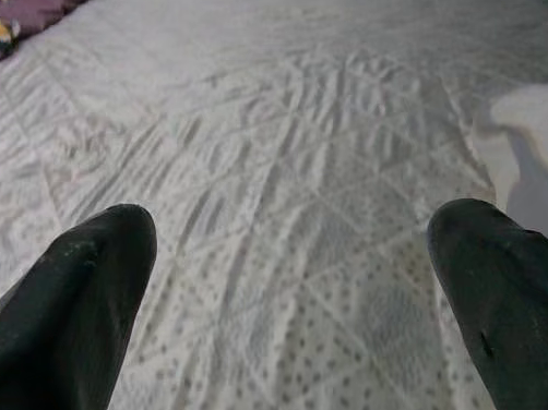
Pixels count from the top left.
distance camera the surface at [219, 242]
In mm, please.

About 510 millimetres

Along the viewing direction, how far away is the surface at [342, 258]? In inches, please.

About 19.2 inches

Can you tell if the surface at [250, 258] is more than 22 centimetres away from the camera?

Yes

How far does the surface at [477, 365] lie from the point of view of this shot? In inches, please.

About 3.3 inches

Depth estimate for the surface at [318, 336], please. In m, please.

About 0.419 metres

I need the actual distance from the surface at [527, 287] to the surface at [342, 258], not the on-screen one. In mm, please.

About 427 millimetres

